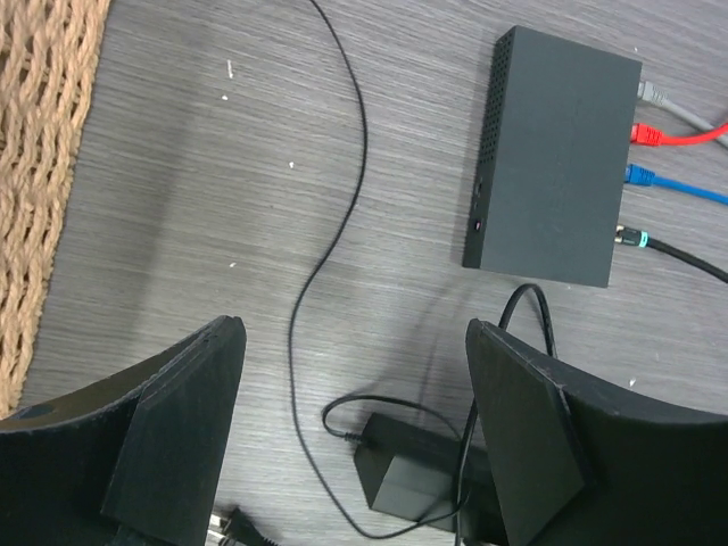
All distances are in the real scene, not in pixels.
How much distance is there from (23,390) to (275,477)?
6.18 inches

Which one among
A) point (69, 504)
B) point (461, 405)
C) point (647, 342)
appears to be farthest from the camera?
point (647, 342)

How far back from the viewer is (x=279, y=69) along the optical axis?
10.88 inches

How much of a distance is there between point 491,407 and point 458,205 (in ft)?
0.672

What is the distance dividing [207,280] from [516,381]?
0.711ft

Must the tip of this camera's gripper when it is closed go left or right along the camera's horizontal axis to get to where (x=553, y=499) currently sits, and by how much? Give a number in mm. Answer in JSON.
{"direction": "right", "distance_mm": 39}

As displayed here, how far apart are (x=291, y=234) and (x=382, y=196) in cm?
6.5

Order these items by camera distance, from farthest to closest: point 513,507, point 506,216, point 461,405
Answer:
point 461,405 → point 506,216 → point 513,507

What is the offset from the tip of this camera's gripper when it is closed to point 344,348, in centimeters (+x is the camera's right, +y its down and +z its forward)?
(-1.1, 3.0, 14.5)

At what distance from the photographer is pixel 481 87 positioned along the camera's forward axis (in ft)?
1.003

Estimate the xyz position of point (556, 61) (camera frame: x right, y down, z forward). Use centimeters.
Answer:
(12.6, -14.0, 29.0)

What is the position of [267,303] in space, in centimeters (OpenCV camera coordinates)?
(-6.1, 1.7, 28.2)

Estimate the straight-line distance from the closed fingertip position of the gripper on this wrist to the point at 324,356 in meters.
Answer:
0.149

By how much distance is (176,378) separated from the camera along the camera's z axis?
0.095 m

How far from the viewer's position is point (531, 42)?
0.942 feet

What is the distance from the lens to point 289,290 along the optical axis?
0.285 metres

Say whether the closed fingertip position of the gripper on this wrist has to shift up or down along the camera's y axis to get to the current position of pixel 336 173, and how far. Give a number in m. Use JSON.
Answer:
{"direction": "up", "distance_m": 0.084}

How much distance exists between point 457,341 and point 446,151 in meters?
0.131

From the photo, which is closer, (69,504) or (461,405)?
(69,504)

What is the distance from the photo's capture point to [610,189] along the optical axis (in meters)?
0.304

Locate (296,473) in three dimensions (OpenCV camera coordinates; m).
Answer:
(-0.045, 0.130, 0.292)

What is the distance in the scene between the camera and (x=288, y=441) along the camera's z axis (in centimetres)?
29.0

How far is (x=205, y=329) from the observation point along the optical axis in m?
0.132

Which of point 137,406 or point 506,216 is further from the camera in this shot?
point 506,216

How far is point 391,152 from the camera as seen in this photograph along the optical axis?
0.295m

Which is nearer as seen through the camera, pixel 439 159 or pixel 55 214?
pixel 55 214

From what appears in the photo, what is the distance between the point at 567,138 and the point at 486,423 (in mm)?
235
